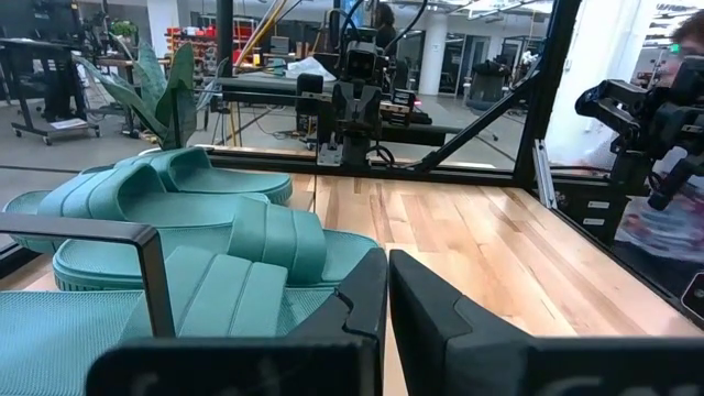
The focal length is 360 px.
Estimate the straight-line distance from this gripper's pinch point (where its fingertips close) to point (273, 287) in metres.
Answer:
0.18

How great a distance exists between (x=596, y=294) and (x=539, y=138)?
47.7 cm

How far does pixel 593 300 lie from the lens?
43.8 centimetres

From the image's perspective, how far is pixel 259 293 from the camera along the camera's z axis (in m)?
0.26

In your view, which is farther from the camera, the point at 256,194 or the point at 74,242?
the point at 256,194

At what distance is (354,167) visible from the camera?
856 mm

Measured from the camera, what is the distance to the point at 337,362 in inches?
1.38

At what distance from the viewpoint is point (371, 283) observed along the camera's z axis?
0.08m

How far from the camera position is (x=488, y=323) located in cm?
6.2

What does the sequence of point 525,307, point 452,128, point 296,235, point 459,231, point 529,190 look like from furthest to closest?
point 452,128 > point 529,190 > point 459,231 > point 525,307 > point 296,235

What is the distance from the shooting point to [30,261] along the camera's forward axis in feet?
1.50

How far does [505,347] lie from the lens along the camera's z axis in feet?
0.13

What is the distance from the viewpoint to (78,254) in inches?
11.56

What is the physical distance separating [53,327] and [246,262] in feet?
0.40

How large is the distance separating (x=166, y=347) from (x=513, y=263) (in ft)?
1.76

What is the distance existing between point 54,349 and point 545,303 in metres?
0.46

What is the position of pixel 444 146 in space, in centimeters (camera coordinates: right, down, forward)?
(21.4, -13.1, 85.0)

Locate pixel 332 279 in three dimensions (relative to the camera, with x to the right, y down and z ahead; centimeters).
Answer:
(-1.9, 6.5, 29.7)

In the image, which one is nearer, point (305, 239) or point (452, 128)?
point (305, 239)

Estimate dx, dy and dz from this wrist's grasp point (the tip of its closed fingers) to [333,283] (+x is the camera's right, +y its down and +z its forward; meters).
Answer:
(-0.028, 0.049, 0.187)

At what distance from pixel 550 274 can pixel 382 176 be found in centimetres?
43.9

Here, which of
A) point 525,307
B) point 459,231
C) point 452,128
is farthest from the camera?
point 452,128

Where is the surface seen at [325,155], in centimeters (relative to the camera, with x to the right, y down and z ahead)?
(-7.7, -11.8, 90.8)

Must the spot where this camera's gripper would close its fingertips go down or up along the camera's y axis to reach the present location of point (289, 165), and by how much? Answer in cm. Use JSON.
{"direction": "up", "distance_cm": 10.6}

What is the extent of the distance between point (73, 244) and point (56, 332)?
117 millimetres

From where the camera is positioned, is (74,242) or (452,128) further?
(452,128)

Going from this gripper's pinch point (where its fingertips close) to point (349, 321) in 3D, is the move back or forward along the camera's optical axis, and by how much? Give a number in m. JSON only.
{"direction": "back", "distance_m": 0.047}
